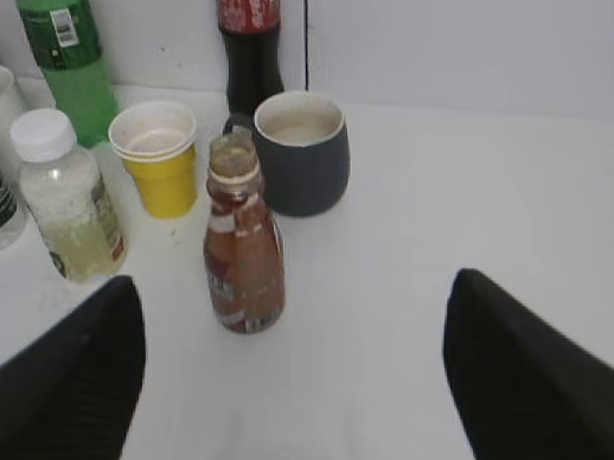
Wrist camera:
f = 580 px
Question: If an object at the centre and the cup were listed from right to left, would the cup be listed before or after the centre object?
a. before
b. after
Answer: b

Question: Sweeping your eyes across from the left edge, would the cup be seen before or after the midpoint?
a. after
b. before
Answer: b

